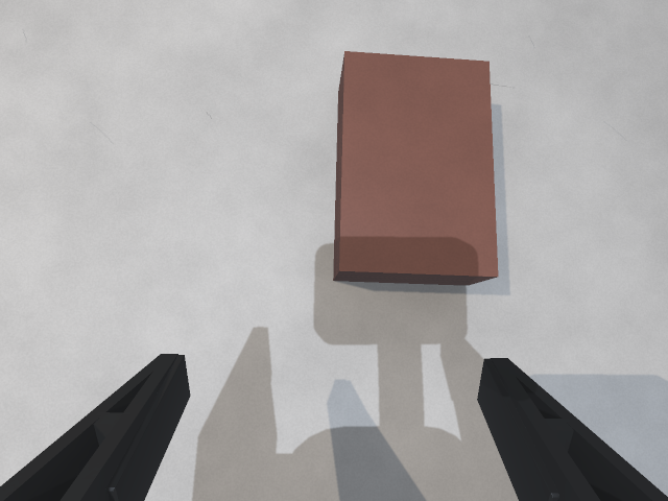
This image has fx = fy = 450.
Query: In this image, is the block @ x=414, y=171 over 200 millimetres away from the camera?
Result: No
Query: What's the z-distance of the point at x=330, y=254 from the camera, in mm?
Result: 183 millimetres or so.
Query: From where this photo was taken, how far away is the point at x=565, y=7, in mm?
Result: Approximately 213 millimetres.
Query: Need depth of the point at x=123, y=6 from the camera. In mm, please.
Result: Estimated at 196 millimetres.
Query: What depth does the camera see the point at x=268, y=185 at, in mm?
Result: It's about 186 millimetres away.
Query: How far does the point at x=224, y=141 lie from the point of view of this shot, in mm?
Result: It's about 188 millimetres away.
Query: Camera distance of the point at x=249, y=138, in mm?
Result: 189 millimetres, roughly.
